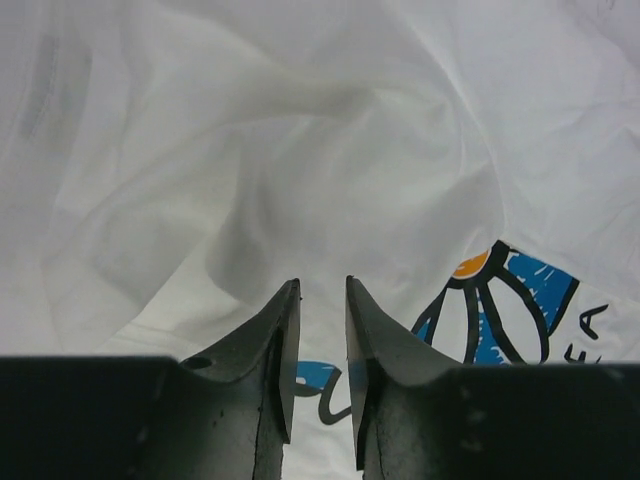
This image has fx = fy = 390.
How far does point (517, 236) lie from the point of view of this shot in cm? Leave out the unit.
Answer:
23.0
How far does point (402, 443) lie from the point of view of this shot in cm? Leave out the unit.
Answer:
5.7
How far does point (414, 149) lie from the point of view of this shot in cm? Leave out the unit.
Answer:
19.2
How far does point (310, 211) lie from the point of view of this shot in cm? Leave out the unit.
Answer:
18.4
